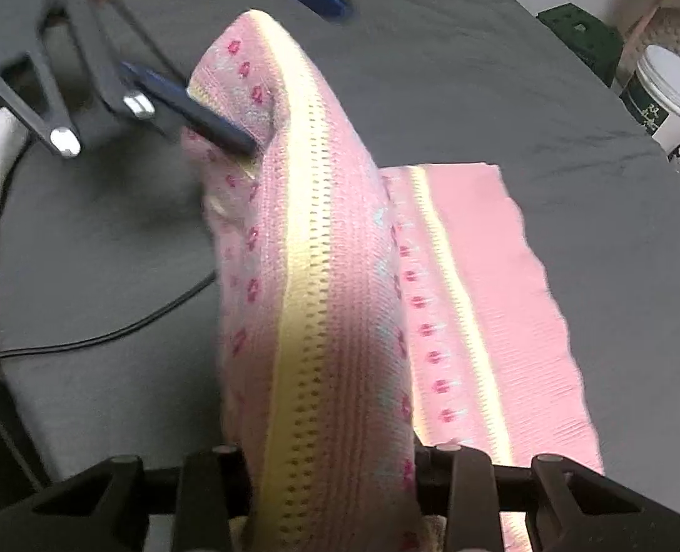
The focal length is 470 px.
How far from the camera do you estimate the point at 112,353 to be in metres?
0.258

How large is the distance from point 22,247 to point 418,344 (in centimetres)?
28.8

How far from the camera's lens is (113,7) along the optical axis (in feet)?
1.328

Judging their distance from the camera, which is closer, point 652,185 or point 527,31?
point 652,185

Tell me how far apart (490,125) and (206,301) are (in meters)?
0.275

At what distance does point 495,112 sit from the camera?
15.04 inches

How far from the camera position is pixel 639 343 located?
0.296m

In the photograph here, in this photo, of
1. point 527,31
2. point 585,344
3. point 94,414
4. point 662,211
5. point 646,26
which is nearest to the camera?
point 94,414

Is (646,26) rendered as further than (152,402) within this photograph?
Yes

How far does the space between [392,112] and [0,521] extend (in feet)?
1.222

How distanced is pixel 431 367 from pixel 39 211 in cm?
30.3

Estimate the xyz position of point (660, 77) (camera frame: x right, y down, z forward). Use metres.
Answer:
(0.811, -0.530, 0.897)

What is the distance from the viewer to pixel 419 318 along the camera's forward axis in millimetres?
278

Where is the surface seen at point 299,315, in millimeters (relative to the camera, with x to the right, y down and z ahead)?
(-9, 9, 106)

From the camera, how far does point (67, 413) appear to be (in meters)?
0.239

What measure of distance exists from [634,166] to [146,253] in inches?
17.11

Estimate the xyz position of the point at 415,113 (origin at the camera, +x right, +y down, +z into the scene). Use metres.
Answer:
(0.063, -0.137, 0.368)

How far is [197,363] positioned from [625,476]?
29.3 centimetres

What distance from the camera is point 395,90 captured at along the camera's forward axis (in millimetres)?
379

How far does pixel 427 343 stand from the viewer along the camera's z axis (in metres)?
0.271

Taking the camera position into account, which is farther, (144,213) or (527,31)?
(527,31)

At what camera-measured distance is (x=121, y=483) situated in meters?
0.074

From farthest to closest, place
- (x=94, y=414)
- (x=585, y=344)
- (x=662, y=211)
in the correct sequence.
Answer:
(x=662, y=211), (x=585, y=344), (x=94, y=414)
